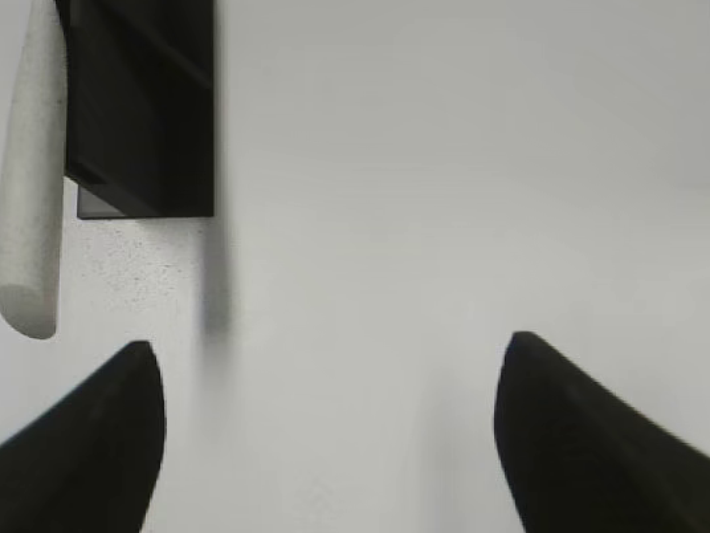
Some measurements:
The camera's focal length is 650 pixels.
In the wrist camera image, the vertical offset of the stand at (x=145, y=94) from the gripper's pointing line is 0.007 meters up.
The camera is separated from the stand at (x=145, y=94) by 0.352 meters.
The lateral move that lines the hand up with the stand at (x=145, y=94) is 0.096 meters to the left.
